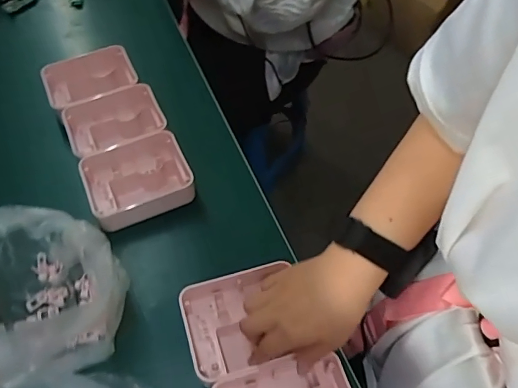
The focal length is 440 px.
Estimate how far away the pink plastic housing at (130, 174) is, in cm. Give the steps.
Edge pixels: (87, 199), (187, 163)
True size ≈ 13.9 cm
Size in the image = √((187 - 87)² + (199 - 163)²) = 106 px
Distance from the camera = focal length × true size / size in the image = 440 × 13.9 / 106 = 57.7 cm
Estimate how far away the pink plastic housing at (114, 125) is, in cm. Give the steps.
Edge pixels: (67, 135), (158, 104)
True size ≈ 13.7 cm
Size in the image = √((158 - 67)² + (135 - 104)²) = 96 px
Distance from the camera = focal length × true size / size in the image = 440 × 13.7 / 96 = 62.8 cm
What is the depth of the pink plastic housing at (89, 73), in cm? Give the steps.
Edge pixels: (45, 89), (130, 60)
True size ≈ 13.6 cm
Size in the image = √((130 - 45)² + (89 - 60)²) = 90 px
Distance from the camera = focal length × true size / size in the image = 440 × 13.6 / 90 = 66.5 cm
